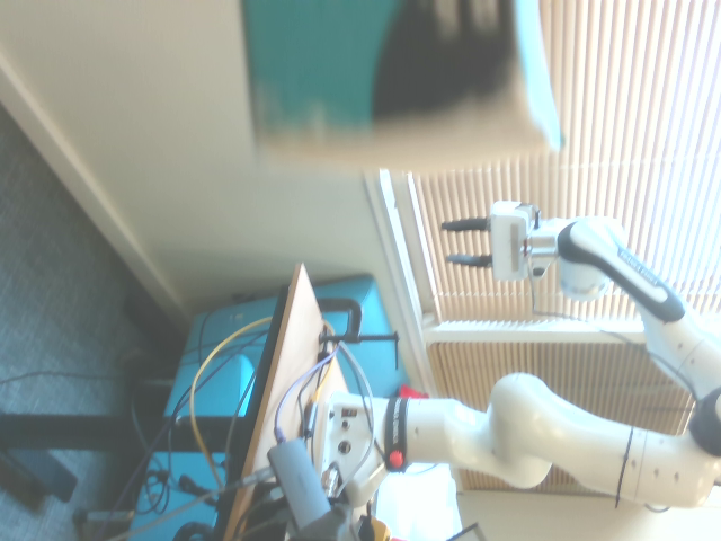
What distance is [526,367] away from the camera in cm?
194.8

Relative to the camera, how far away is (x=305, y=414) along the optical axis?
3.356 feet

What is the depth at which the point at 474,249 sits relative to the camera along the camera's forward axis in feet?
5.449

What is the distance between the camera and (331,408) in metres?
1.135

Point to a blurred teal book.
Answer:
[383, 78]
